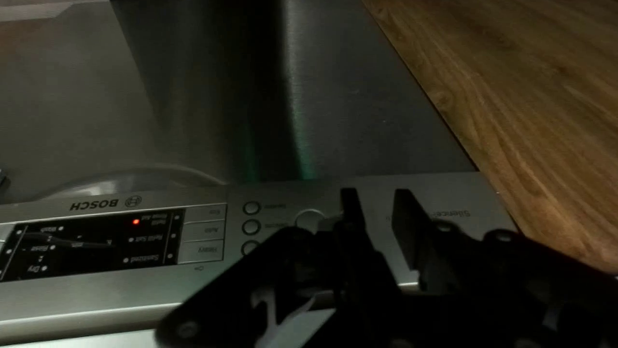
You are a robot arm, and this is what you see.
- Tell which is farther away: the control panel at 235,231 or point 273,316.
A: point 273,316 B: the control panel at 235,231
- B: the control panel at 235,231
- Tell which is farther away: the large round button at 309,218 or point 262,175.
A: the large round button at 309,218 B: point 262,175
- B: point 262,175
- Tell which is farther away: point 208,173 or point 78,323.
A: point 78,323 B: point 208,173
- B: point 208,173
